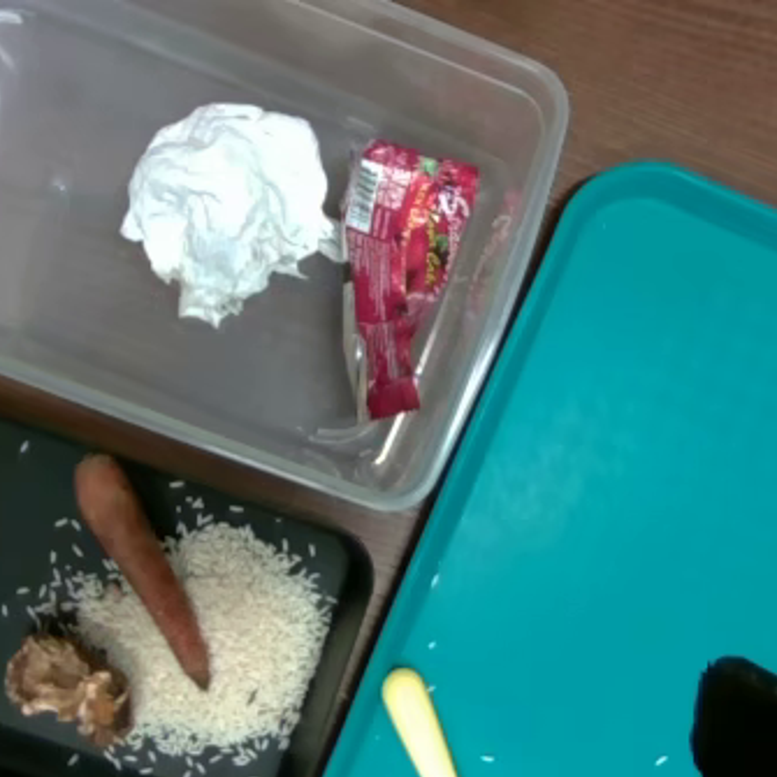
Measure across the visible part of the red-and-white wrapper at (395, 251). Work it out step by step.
Real size ≈ 12.1 cm
Edges: (357, 395), (421, 155)
Size in the image = √((421 − 357)² + (395 − 155)²) = 248 px
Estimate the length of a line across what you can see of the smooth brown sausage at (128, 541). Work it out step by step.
Real size ≈ 12.6 cm
Edges: (84, 459), (207, 685)
Size in the image = √((207 − 84)² + (685 − 459)²) = 257 px
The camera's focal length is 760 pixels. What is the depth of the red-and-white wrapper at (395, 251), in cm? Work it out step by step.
Depth = focal length × real size / size in the image = 760 × 12.1 / 248 = 37.1 cm
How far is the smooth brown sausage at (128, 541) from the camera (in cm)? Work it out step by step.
Depth = focal length × real size / size in the image = 760 × 12.6 / 257 = 37.3 cm
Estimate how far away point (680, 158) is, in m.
0.400
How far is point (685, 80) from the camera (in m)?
0.401
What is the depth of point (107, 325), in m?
0.385
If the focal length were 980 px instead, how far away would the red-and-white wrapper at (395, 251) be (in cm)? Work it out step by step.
Depth = focal length × real size / size in the image = 980 × 12.1 / 248 = 47.8 cm
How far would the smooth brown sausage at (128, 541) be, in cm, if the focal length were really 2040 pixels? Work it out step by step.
Depth = focal length × real size / size in the image = 2040 × 12.6 / 257 = 100.0 cm
